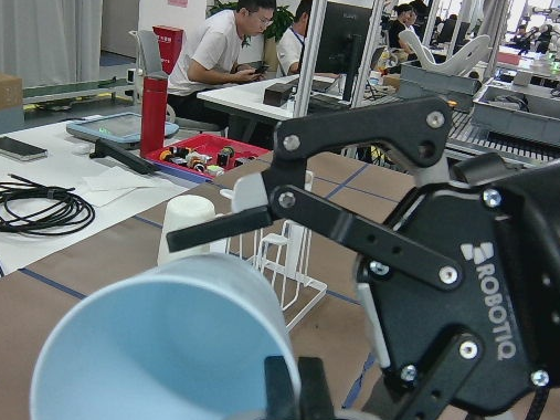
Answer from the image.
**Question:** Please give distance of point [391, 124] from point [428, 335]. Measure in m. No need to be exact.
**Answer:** 0.07 m

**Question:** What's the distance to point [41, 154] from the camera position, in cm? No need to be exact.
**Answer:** 128 cm

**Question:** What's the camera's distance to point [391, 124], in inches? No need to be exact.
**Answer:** 7 in

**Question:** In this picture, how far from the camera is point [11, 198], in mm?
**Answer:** 1033 mm

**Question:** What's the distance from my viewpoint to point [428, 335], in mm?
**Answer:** 175 mm

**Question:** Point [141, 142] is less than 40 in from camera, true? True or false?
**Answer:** False

